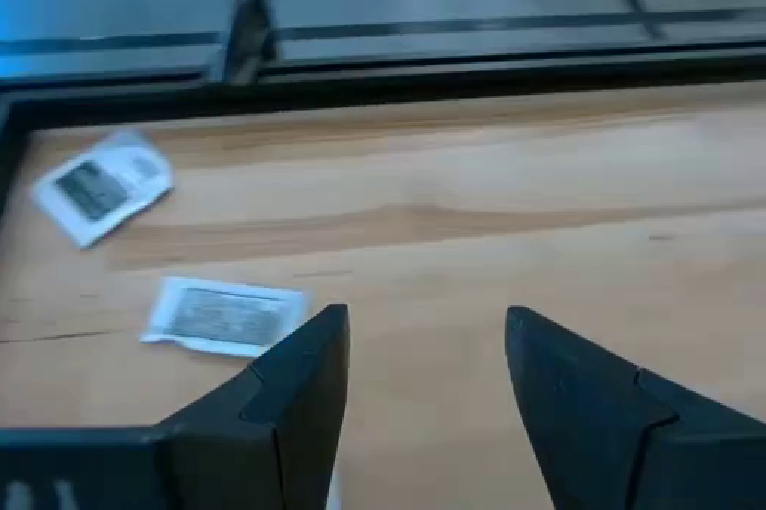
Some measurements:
From the viewpoint of this photo, the white packet at [107, 184] is 9.2in away.
The width across the white packet at [107, 184] works out to 2.3in.
